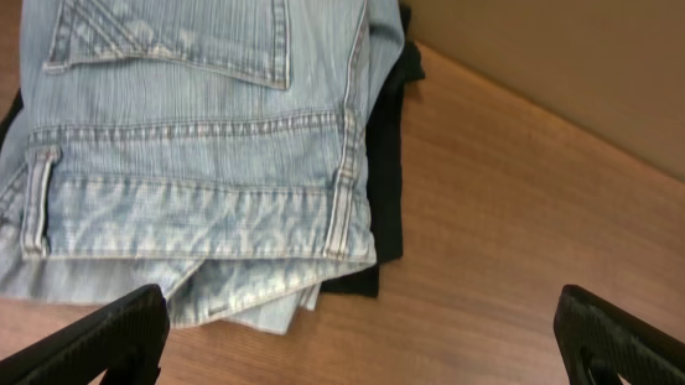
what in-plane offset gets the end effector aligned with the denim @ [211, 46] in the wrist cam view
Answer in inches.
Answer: 3.5 inches left, 1.2 inches up
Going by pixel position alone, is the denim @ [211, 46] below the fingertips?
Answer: no
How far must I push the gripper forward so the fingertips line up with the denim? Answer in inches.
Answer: around 6.6 inches
